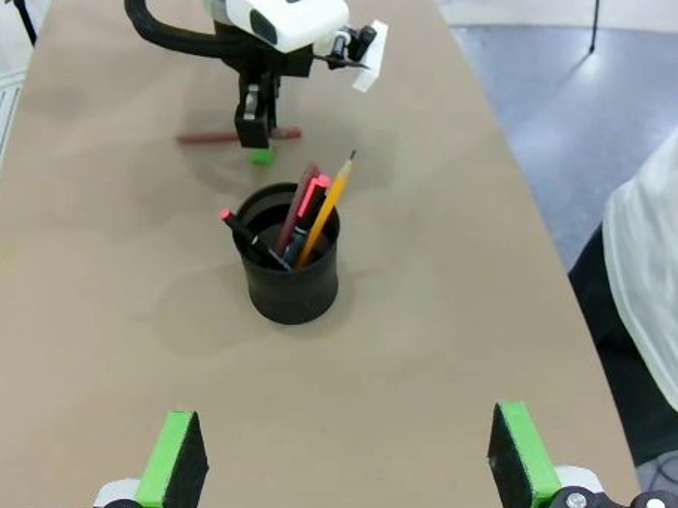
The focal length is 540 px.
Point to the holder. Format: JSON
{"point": [291, 268]}

